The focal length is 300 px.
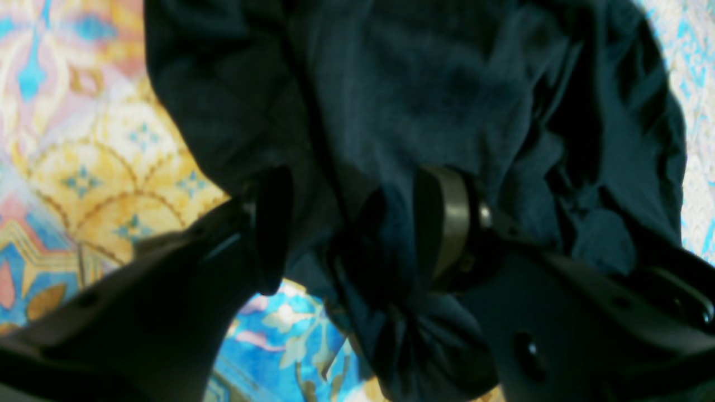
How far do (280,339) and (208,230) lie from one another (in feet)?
0.278

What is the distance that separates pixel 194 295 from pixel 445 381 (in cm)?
14.2

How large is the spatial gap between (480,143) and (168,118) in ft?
0.476

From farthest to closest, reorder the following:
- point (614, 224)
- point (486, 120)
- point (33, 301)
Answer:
point (614, 224)
point (486, 120)
point (33, 301)

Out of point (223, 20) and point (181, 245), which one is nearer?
point (181, 245)

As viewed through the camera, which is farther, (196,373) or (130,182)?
(130,182)

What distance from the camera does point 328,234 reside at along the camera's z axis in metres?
0.142

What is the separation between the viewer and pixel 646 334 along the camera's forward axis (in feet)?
0.156

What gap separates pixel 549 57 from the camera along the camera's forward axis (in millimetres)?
164

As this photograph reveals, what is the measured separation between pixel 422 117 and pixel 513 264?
0.314 ft

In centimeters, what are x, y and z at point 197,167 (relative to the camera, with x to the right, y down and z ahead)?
(-7.2, -1.6, 13.2)

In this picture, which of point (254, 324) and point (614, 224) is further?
point (614, 224)

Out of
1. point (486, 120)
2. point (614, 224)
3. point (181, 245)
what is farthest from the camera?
point (614, 224)

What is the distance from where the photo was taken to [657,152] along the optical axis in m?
0.254

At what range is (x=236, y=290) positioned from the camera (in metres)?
0.086

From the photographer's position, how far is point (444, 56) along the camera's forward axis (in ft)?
0.473

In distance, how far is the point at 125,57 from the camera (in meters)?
0.125

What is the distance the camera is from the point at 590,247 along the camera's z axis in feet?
0.679

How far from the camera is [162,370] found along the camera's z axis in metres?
0.063

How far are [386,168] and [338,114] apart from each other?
0.033m

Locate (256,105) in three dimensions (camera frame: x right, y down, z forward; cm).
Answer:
(-4.7, -4.4, 13.4)

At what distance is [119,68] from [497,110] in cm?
17.1

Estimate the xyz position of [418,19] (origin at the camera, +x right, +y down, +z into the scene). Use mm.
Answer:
(27, -88, 144)
